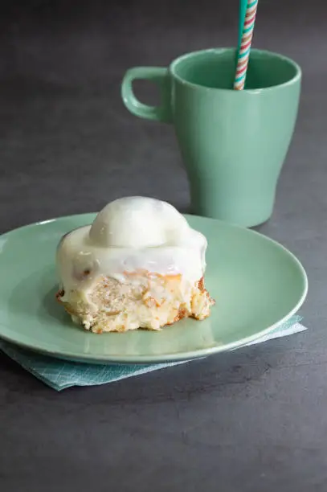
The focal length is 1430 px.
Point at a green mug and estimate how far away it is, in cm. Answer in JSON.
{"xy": [226, 127], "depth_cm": 88.2}
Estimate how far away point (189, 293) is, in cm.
76.5
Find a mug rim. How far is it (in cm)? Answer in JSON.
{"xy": [231, 49], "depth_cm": 92.8}
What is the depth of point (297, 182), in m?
1.000
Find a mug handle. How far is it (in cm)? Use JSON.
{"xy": [140, 106], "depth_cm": 92.9}
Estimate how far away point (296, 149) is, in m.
1.065
